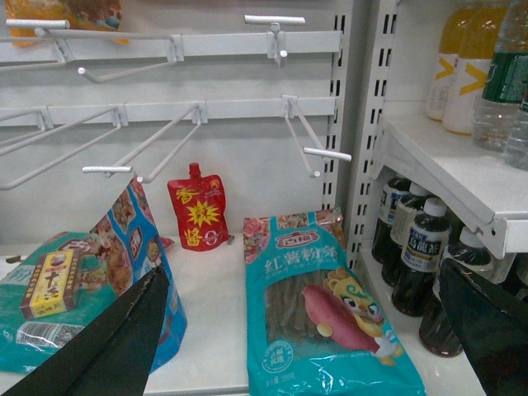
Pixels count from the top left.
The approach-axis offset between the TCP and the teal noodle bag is 23.3 cm.
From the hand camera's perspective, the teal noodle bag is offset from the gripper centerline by 28.1 cm down.
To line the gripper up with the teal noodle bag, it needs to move 5.7 cm to the right.
